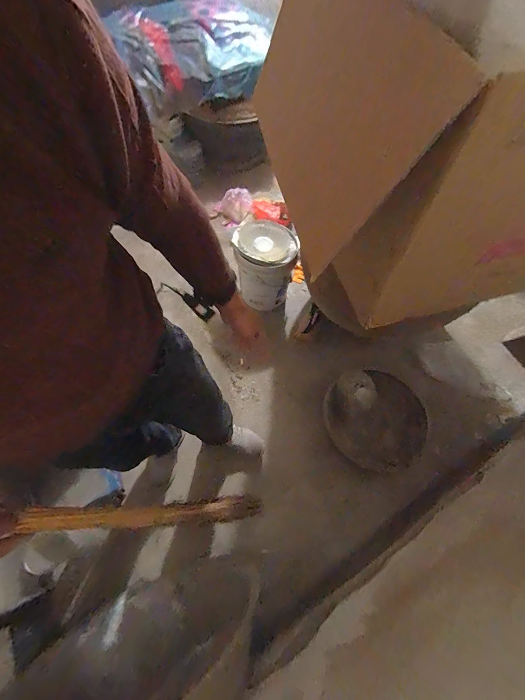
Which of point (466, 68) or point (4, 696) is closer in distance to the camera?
point (466, 68)

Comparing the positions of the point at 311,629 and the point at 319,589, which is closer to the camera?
the point at 311,629

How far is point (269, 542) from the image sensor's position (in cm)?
116.1

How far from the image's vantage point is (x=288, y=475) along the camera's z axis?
130.1 centimetres

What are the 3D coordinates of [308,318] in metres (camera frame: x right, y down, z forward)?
(0.231, -0.157, 1.480)

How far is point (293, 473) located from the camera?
1.30 meters

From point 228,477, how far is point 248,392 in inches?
15.52

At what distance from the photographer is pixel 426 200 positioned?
0.78m

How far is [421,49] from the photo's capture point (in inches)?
17.65

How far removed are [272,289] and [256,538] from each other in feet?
3.60

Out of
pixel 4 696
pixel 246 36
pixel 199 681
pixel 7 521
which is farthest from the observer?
pixel 246 36

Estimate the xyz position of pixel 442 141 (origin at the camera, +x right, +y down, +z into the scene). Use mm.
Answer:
(381, -441, 626)

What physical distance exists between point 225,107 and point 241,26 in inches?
13.22

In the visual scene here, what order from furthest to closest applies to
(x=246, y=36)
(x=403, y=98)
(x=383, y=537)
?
1. (x=246, y=36)
2. (x=383, y=537)
3. (x=403, y=98)

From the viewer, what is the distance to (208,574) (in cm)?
109.5

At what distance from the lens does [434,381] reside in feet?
5.24

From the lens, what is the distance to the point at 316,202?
1.14 meters

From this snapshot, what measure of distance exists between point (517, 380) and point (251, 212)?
1737 millimetres

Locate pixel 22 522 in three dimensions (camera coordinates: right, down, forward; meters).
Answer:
(-0.395, 0.284, 0.488)

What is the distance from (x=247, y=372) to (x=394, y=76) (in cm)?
120.1

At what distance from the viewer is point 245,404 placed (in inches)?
56.19

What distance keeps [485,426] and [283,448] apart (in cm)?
100.3

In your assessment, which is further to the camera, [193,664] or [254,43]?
[254,43]
